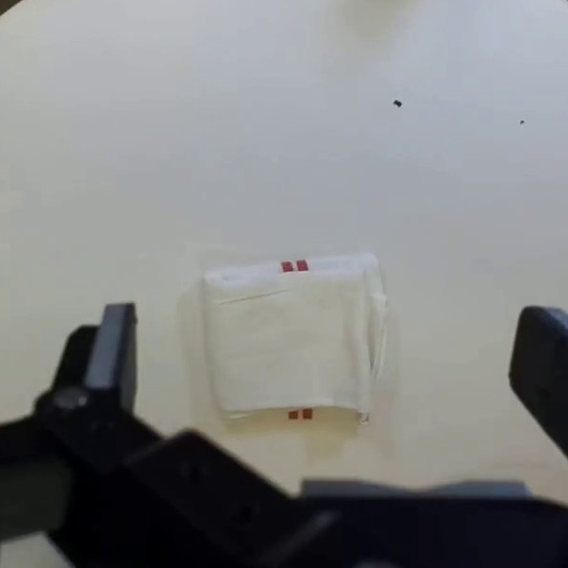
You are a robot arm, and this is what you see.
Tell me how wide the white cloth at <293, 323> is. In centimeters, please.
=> 17.8 cm
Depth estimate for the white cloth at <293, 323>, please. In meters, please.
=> 0.686 m
